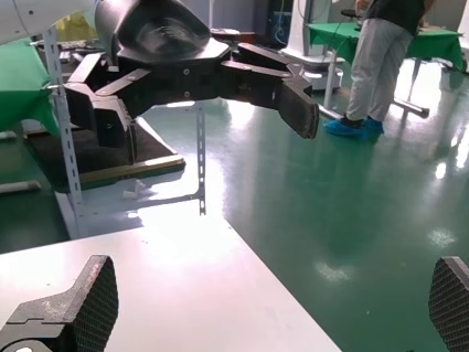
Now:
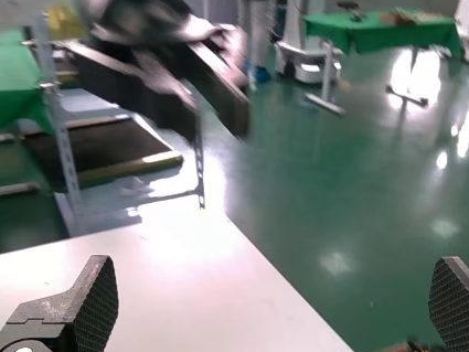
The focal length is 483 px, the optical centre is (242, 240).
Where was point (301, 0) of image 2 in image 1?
[306, 8]
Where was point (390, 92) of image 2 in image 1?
[391, 101]
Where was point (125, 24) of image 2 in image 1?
[144, 43]
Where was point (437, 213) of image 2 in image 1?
[435, 223]
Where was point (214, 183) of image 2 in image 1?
[215, 188]
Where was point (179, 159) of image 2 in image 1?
[180, 162]
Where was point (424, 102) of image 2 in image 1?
[425, 112]
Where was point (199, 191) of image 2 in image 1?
[200, 195]
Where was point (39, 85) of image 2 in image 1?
[45, 86]
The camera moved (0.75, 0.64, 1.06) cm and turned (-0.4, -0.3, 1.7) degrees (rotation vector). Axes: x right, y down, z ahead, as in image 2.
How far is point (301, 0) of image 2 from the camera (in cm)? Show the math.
Same point in image 1: (306, 8)
Lens distortion: small
Without the rotation = (306, 8) rotated by (0.4, 0.3, -1.7) degrees = (302, 2)
Shift in y = 2 - 0 = 2 px, too small to triangulate
Depth by eye ≈ 402.7 cm
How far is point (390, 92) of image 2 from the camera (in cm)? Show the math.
Same point in image 1: (391, 101)
Lens distortion: small
Without the rotation = (391, 101) rotated by (0.4, 0.3, -1.7) degrees = (390, 93)
Shift in y = 93 - 92 = 1 px, too small to triangulate
Depth by eye ≈ 415.8 cm
